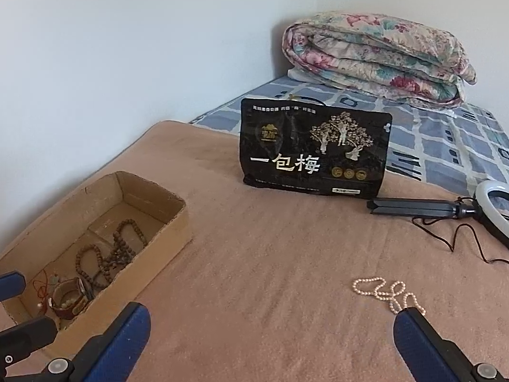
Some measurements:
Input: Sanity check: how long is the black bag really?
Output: 23.5 cm
